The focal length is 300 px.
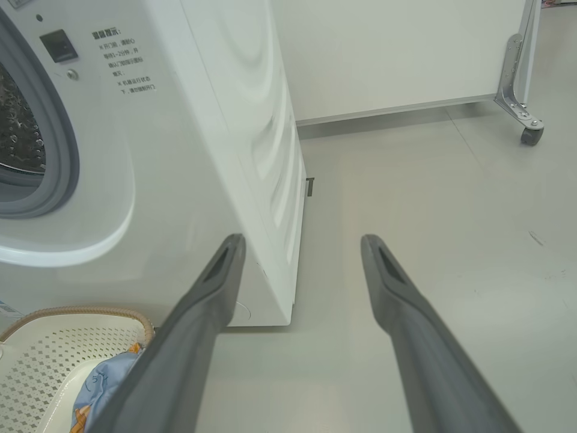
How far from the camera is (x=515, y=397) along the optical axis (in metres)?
0.36

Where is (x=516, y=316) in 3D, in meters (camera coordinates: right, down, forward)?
(0.368, 0.160, 0.451)

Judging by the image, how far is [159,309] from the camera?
19.01 inches

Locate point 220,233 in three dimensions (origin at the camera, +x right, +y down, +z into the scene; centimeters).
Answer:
(-8.1, 2.1, 34.4)

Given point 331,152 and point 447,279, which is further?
point 331,152

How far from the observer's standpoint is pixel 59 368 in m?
0.51

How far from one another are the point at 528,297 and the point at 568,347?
0.309ft

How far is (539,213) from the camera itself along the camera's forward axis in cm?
60.6

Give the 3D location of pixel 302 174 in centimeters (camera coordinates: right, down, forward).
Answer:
(3.5, -11.6, 83.7)

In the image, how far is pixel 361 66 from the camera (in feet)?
2.97

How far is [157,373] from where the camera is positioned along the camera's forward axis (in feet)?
0.20

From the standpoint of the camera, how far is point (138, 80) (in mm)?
240

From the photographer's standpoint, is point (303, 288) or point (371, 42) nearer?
point (303, 288)

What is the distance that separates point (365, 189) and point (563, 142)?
0.54 meters

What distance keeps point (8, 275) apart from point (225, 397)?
40.3 centimetres

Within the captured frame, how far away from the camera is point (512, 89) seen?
0.88 m

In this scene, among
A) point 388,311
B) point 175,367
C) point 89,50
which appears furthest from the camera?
point 89,50

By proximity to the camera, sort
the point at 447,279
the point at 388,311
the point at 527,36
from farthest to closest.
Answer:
the point at 527,36 → the point at 447,279 → the point at 388,311

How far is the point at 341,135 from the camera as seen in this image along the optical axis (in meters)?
1.10

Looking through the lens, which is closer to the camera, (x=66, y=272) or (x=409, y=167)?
(x=66, y=272)

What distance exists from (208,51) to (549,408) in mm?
583

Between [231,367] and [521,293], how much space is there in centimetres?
51.6

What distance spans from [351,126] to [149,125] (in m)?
0.99
